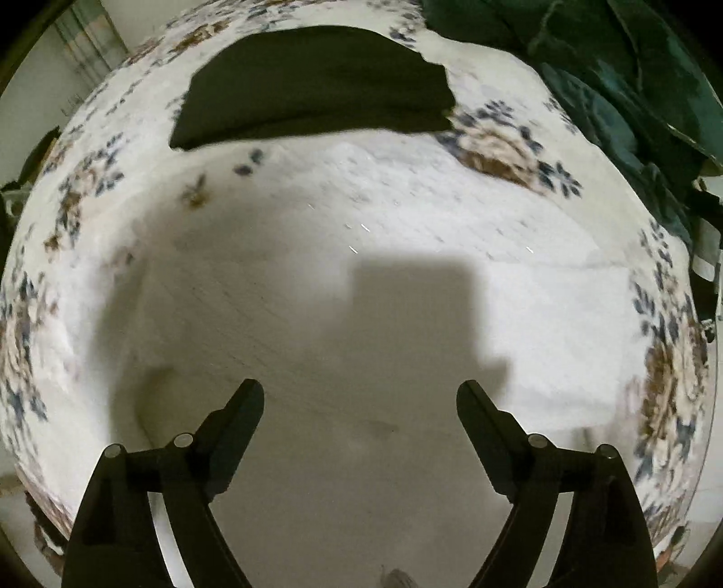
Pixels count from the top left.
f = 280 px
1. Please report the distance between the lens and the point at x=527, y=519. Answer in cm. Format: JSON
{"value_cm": 3.9}
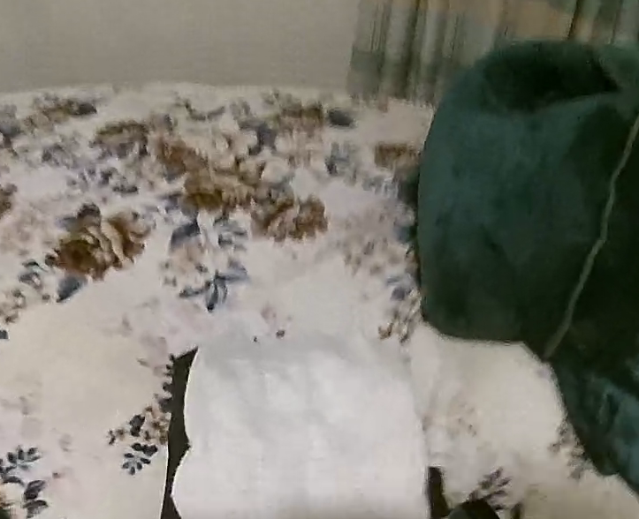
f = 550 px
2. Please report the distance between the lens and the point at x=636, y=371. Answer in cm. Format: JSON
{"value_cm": 64.8}
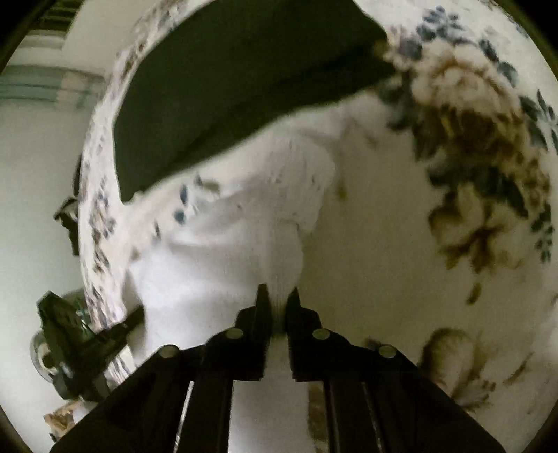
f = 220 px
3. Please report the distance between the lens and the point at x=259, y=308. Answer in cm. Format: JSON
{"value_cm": 9.1}
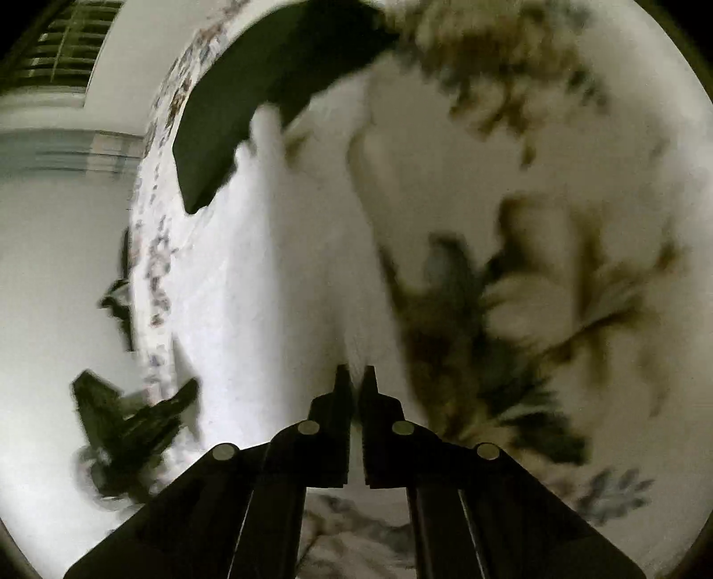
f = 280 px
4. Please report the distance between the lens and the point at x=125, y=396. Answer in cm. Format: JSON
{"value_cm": 118.3}
